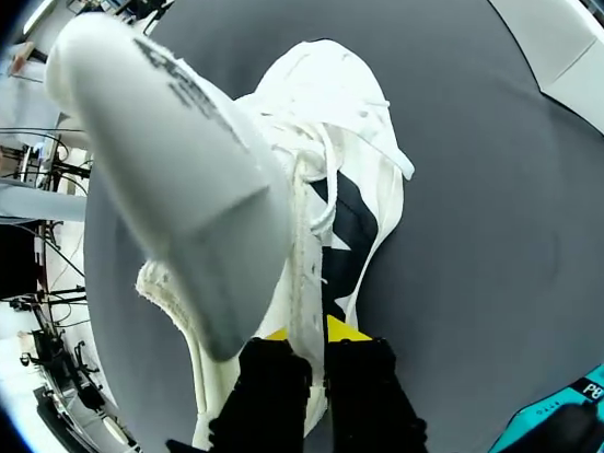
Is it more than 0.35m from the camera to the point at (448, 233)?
No.
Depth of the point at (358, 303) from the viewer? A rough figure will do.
It's about 0.17m away.
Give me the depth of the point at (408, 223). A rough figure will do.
About 0.16m.
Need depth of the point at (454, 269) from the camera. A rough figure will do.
Somewhere near 0.15m.
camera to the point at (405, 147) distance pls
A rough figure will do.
0.16m.
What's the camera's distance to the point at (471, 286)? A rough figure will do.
I'd estimate 0.14m.
